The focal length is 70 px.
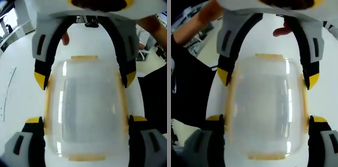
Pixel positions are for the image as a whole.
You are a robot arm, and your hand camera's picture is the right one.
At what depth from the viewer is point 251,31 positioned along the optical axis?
36.1 centimetres

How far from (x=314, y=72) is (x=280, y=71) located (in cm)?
14.1

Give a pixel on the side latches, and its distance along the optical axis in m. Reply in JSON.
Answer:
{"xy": [230, 104], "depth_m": 0.197}

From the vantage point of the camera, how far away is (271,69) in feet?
0.75

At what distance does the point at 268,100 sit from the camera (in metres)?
0.19

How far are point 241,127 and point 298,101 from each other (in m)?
0.17

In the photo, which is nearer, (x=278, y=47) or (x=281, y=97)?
(x=281, y=97)

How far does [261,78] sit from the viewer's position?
22.0 centimetres

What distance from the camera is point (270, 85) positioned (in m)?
0.21

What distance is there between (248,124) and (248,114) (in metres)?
0.03

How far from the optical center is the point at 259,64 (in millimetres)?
242

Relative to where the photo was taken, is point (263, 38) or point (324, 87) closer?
point (324, 87)

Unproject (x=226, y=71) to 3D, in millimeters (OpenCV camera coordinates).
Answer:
(-45, -18, 108)

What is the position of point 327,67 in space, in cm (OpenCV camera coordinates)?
(33.1, -7.8, 20.7)

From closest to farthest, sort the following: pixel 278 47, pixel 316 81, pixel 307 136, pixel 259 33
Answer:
pixel 316 81 < pixel 307 136 < pixel 278 47 < pixel 259 33

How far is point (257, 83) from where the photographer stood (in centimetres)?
21.3

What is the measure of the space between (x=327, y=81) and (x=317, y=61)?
230 millimetres

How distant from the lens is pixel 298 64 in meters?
0.23
